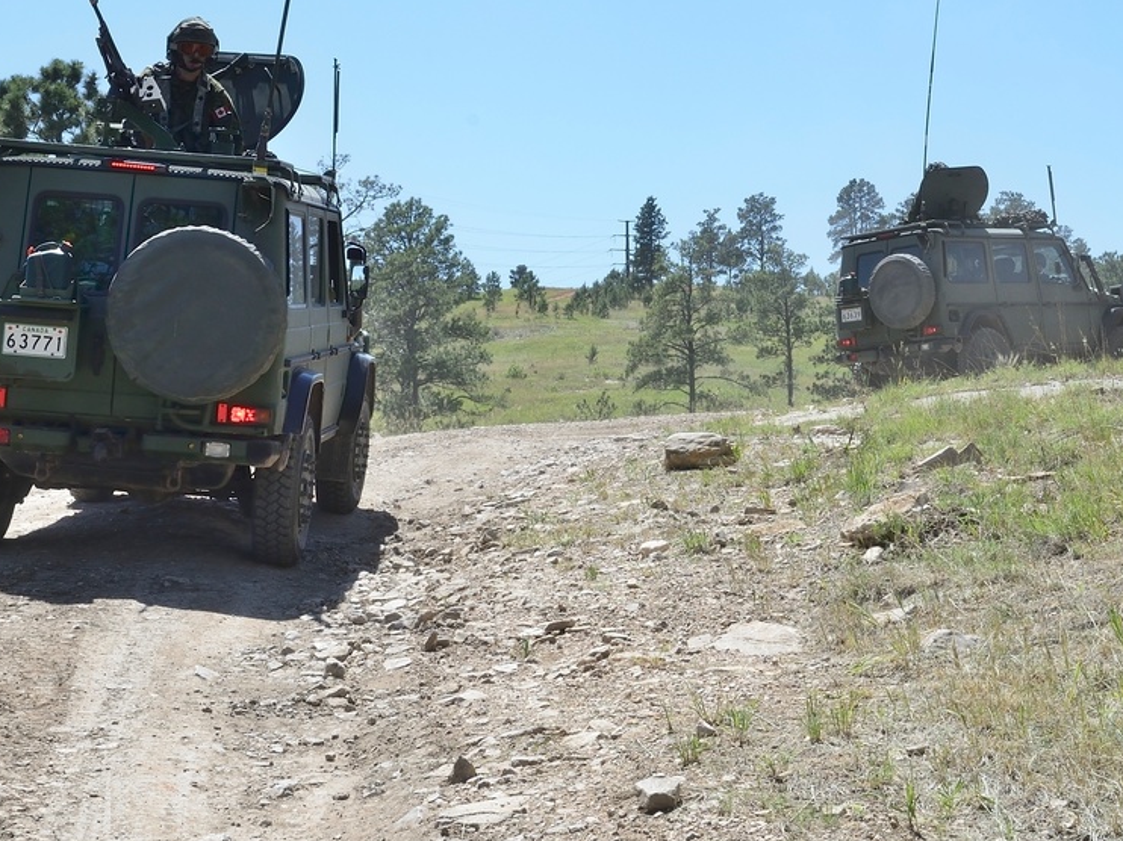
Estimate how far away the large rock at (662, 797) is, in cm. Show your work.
Edges: (638, 795), (681, 795)
Real size: about 12.6 cm
Size in pixels = 681 - 638 = 43 px
Focal length: about 1340 px
Distance from the camera = focal length * real size / size in pixels = 1340 * 12.6 / 43 = 392.7 cm
